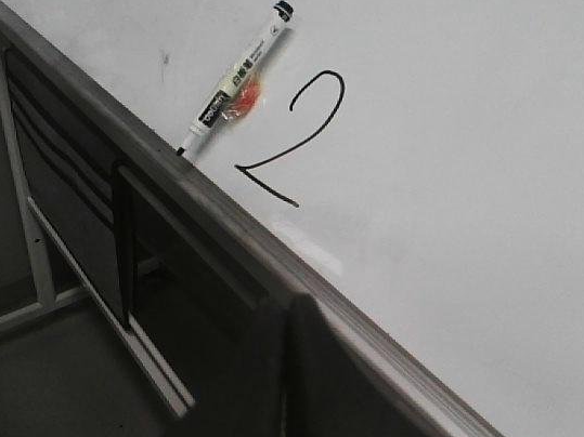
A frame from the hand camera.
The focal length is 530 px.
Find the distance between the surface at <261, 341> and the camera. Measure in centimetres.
That's 9.2 centimetres.
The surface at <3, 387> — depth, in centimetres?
Around 123.5 centimetres.
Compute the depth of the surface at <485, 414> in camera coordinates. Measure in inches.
The surface at <485, 414> sits about 10.2 inches away.
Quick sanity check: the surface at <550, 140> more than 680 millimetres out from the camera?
No
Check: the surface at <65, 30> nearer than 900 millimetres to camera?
Yes
